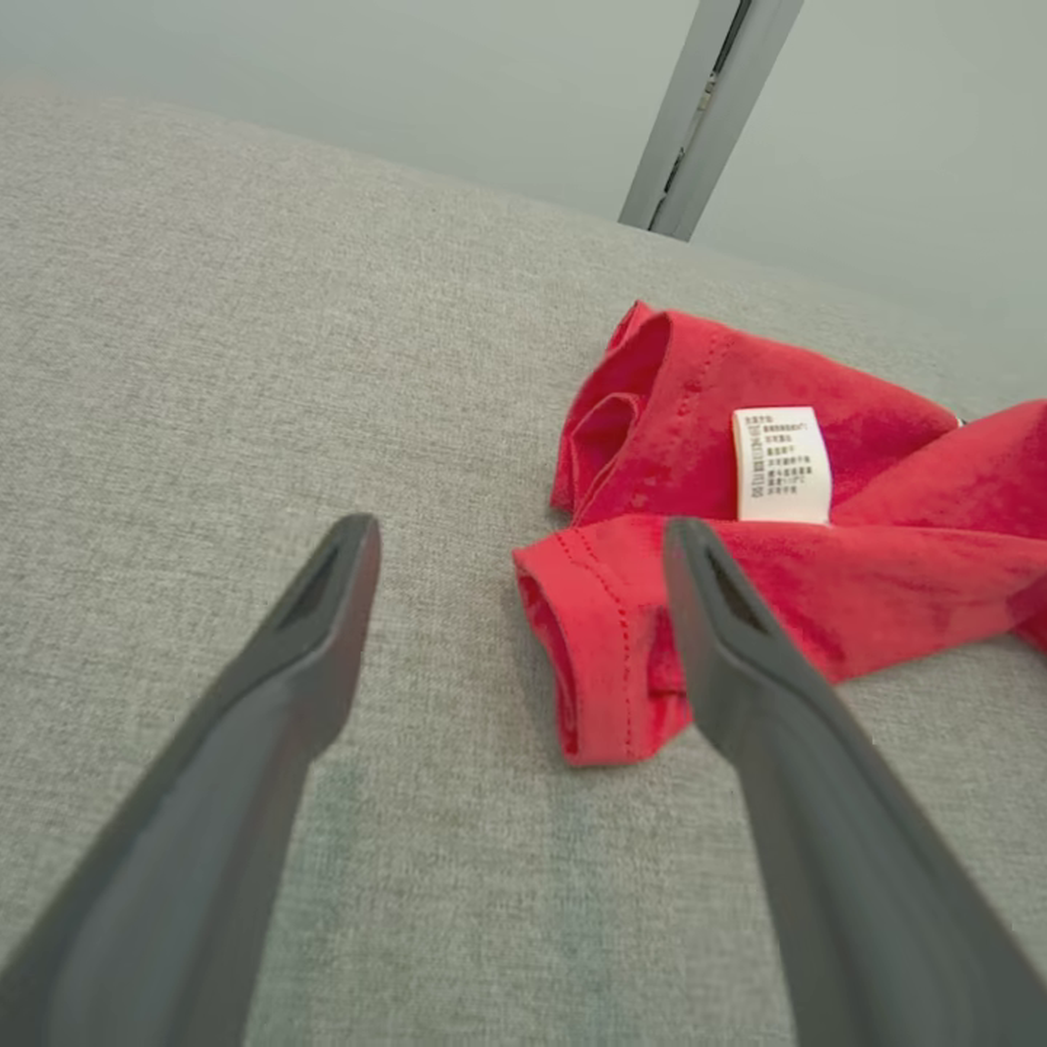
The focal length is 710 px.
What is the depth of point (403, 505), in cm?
19.0
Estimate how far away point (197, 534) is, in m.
0.168
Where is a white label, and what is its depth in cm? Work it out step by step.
Pixel: (774, 431)
Edge pixels: (780, 407), (785, 520)
Size in the image = √((785 - 780)² + (520 - 407)²) = 113 px
Actual size ≈ 2.8 cm
Depth = focal length × actual size / size in the image = 710 × 2.8 / 113 = 17.6 cm
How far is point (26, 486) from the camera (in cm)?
16.5
